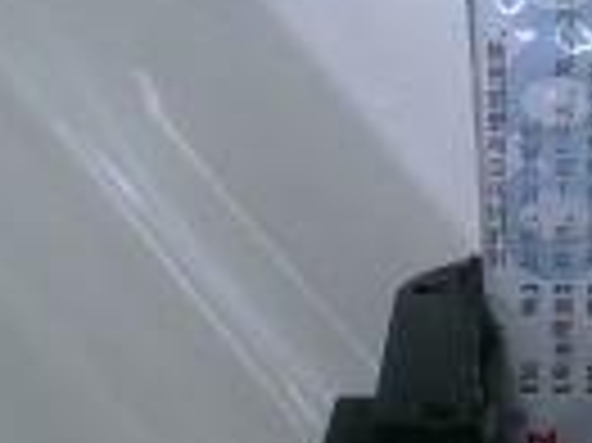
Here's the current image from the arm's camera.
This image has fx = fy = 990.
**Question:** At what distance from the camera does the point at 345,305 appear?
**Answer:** 26.4 cm

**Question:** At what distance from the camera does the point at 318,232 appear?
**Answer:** 26.7 cm

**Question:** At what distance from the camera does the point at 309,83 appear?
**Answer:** 26.9 cm

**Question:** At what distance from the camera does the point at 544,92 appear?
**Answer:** 8.1 cm

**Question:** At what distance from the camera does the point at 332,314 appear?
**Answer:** 26.5 cm

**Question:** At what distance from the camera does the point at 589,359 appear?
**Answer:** 8.5 cm

